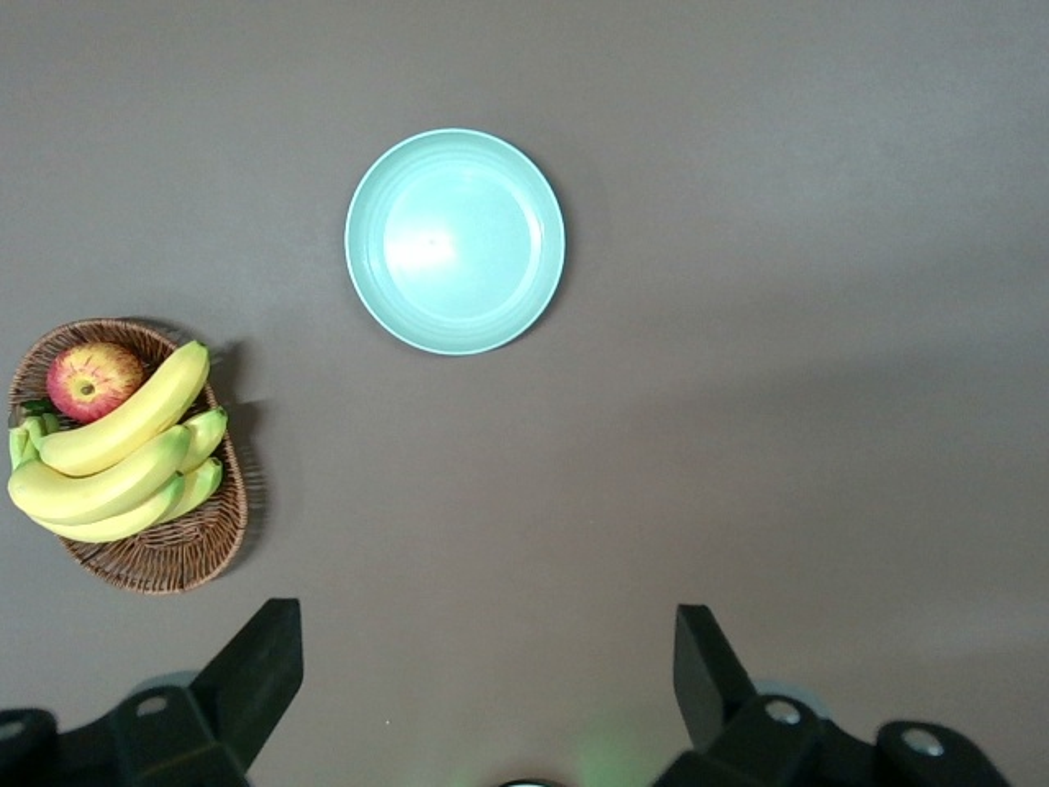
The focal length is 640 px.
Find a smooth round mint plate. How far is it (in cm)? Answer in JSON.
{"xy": [453, 222], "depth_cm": 58.4}
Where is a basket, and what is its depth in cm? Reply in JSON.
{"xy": [187, 550], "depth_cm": 64.7}
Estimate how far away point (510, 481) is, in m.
0.64
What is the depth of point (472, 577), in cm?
66.0
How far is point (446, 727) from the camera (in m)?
0.70
